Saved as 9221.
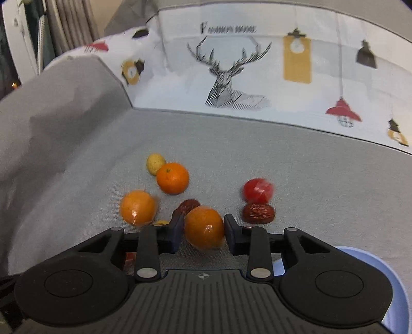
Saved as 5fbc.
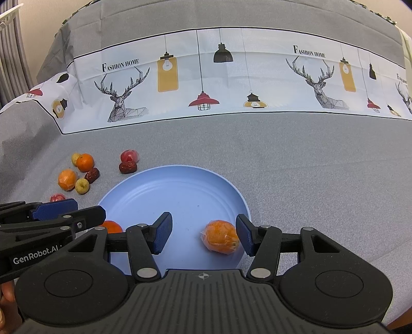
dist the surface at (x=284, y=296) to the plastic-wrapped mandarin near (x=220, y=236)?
144mm.
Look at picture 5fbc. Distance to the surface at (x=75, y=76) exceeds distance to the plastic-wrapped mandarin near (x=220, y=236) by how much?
316mm.
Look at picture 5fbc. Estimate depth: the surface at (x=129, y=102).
516mm.
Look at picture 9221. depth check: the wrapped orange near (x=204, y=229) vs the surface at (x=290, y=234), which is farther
The wrapped orange near (x=204, y=229).
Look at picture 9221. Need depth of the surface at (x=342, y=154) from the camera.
232mm.
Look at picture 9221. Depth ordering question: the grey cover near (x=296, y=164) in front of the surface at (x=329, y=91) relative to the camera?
Yep.
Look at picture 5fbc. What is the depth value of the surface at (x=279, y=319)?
36mm.
